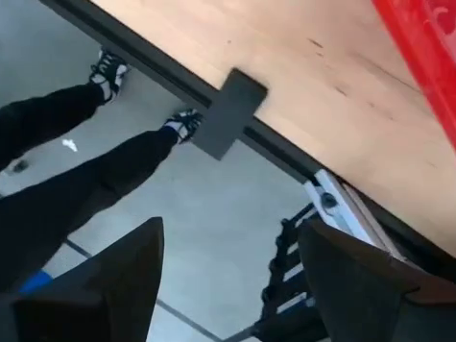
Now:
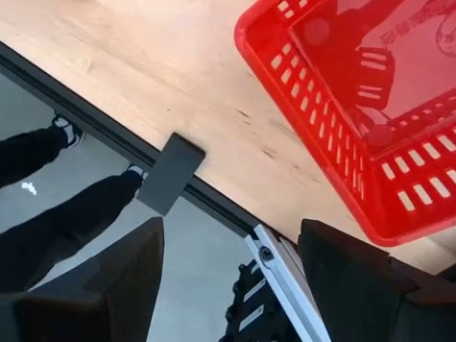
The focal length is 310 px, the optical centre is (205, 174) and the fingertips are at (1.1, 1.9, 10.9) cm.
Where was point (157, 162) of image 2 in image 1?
[214, 103]
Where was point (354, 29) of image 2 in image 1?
out of view
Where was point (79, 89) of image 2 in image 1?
[133, 24]
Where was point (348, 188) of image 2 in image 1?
[455, 119]
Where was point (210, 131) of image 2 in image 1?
[275, 65]
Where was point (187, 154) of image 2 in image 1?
[247, 92]
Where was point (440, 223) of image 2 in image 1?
out of view
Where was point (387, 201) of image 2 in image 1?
out of view
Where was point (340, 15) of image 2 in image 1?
out of view
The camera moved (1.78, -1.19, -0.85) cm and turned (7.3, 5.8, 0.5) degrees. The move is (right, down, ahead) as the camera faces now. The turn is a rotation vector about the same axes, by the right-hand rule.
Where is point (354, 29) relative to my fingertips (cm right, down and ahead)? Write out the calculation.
Same point in image 1: out of view, so can't triangulate
Estimated depth ≈ 14.8 cm
Right of the camera = (x − centre x) × depth ÷ focal length = (354 − 205) × 14.8 ÷ 310 = 7.1 cm
Down from the camera = (y − centre y) × depth ÷ focal length = (29 − 174) × 14.8 ÷ 310 = -6.9 cm
Offset = (right, down, depth) − fingertips = (7.1, -6.9, 14.8) − (1.1, 1.9, 10.9) = (6.0, -8.8, 3.9) cm
Between the fingers? no
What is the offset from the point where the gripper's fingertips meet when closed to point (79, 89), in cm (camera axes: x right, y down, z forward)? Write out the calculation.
Same point in image 1: (133, 24)
Lens distortion: small
With the camera's turn undone = (133, 24) rotated by (-7.3, -5.8, -0.5) degrees = (103, 67)
Shift in x = 103 − 79 = 24 px
Pixels from centre = 103 − 205 = -102 px
Depth = (focal length × move right − pixels from centre × move ahead) ÷ shift = (310 × 1.78 − (-102) × (-0.85)) ÷ 24 = (551.8 − 86.7) ÷ 24 = 465.1 ÷ 24 = 19.4 cm
Right of the camera = (x − centre x) × depth ÷ focal length = (79 − 205) × 19.4 ÷ 310 = -7.9 cm
Down from the camera = (y − centre y) × depth ÷ focal length = (89 − 174) × 19.4 ÷ 310 = -5.3 cm
Offset = (right, down, depth) − fingertips = (-7.9, -5.3, 19.4) − (1.1, 1.9, 10.9) = (-9.0, -7.2, 8.5) cm
Between the fingers? no
